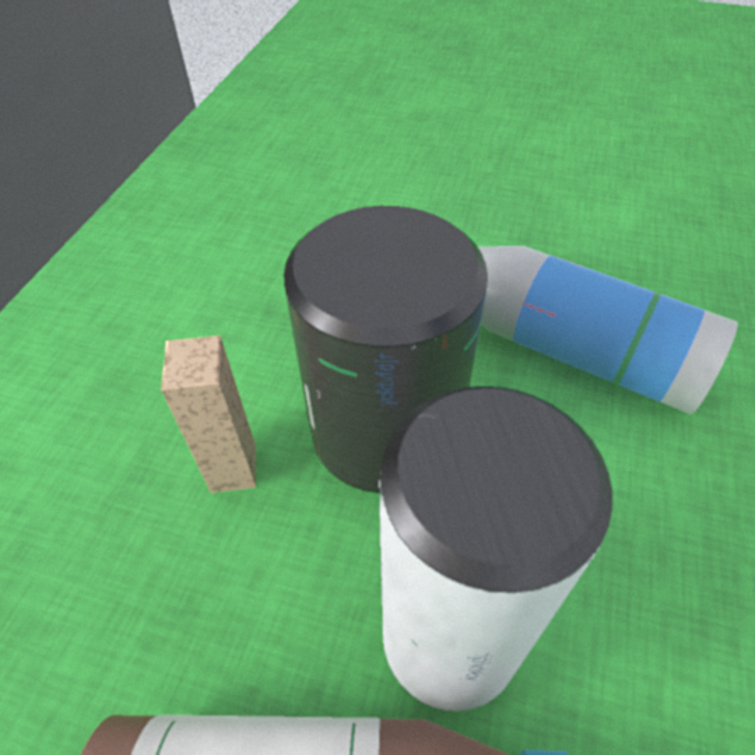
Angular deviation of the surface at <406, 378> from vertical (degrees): 0 degrees
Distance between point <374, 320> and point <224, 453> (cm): 10.1 centimeters
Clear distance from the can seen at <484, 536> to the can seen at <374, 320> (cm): 3.8 centimeters
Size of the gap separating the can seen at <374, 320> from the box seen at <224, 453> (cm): 2.8 centimeters
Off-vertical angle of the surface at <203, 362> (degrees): 90 degrees
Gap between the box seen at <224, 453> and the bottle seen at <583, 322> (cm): 12.5 centimeters
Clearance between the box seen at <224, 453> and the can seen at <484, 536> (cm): 8.3 centimeters
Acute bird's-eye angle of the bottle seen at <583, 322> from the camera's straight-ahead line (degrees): 57 degrees
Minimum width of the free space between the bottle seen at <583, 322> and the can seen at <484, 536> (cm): 11.9 centimeters
